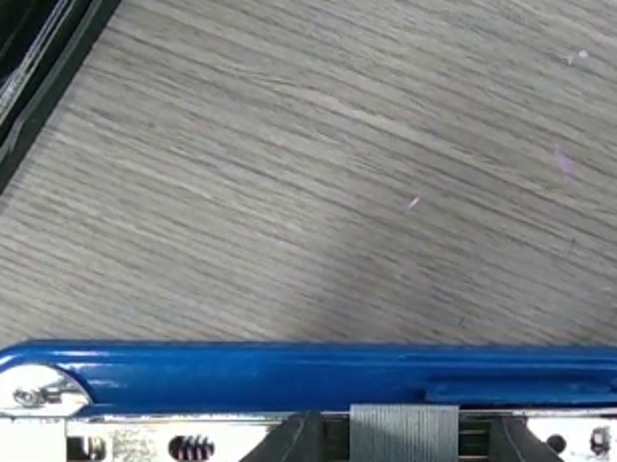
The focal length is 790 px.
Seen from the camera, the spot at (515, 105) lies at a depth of 6.9 inches.
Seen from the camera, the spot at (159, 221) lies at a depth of 7.3 inches.
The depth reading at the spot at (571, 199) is 6.8 inches.
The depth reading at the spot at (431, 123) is 7.0 inches.
